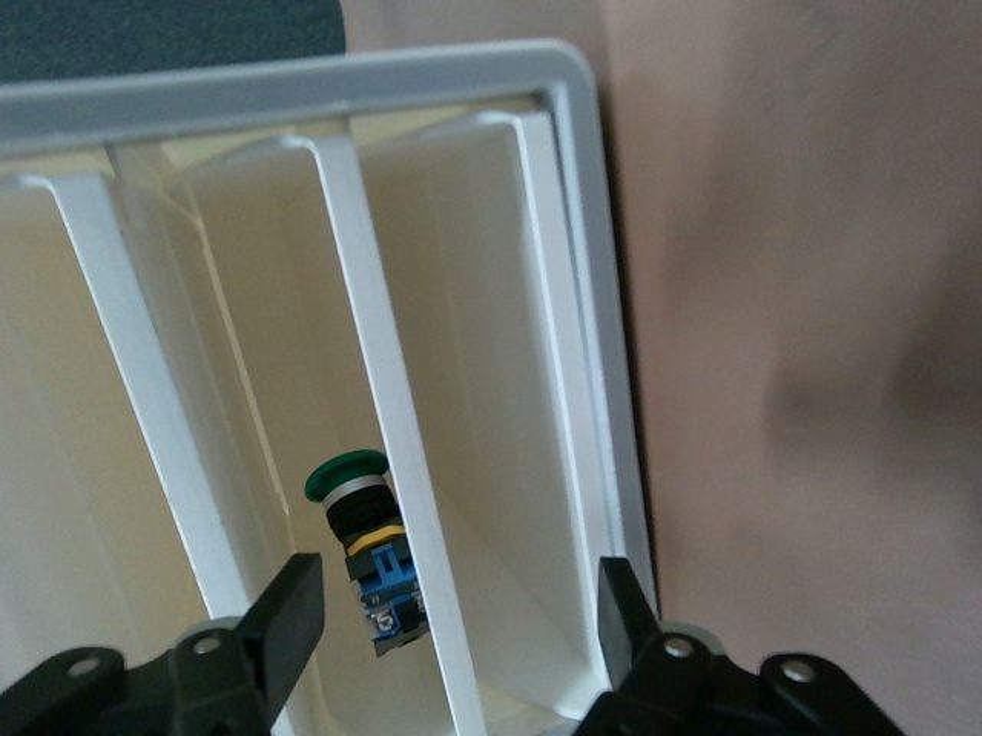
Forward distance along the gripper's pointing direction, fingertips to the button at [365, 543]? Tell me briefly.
Approx. 7.2 cm.
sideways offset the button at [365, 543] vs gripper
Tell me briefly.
Around 4.2 cm left.
